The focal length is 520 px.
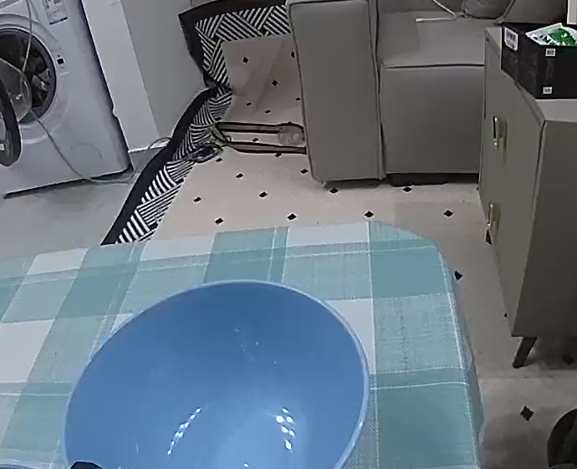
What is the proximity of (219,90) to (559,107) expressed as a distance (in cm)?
163.5

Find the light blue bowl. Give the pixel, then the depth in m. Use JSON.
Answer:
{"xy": [217, 416], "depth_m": 0.318}

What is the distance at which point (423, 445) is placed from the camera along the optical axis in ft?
0.968

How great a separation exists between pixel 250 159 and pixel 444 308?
1289mm

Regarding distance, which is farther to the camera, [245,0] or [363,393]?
[245,0]

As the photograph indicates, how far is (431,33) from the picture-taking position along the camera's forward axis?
1.290m

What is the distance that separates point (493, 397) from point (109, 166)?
1397 mm

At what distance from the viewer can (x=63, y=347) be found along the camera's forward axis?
1.402 feet

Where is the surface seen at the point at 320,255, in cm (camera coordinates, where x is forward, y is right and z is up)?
(46.2, 2.9, -1.9)

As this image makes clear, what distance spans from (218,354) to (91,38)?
4.766ft

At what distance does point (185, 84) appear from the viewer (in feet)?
6.018

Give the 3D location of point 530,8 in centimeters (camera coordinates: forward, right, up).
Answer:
(120.7, 63.8, 65.1)

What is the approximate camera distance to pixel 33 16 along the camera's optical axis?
1348 millimetres

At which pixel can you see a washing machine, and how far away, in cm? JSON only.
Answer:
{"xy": [26, 82], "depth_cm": 145.5}

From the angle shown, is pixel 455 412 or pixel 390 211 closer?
pixel 455 412

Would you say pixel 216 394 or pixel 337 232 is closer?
pixel 216 394

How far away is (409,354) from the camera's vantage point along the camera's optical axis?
356 millimetres

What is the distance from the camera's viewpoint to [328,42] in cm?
111.3

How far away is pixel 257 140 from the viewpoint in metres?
1.716
